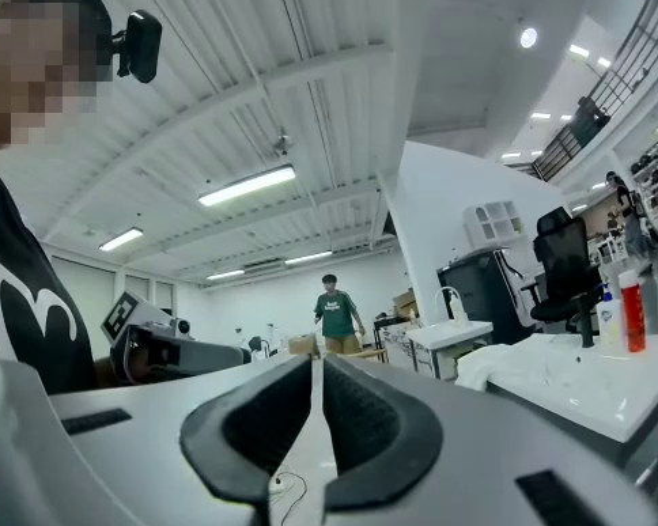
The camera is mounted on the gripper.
Query: What's the camera's distance to the surface at <280, 283>? Answer in m. Use a full sentence.
Result: The range from the camera to the surface at <280, 283> is 5.50 m.
Query: Estimate the real-world distance between the surface at <341, 180> and the surface at <226, 204>. Answer in m. Use a full sentence.
Result: Going straight from the surface at <341, 180> to the surface at <226, 204> covers 1.80 m.
Query: Report the depth value at the surface at <454, 267>. Answer in m. Use a full sentence.
Result: Seen from the camera, the surface at <454, 267> lies at a depth of 1.84 m.
